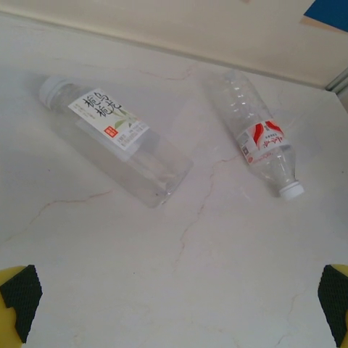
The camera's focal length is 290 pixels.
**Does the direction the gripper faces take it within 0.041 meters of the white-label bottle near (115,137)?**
No

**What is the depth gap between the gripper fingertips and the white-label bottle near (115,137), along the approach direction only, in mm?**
227 millimeters

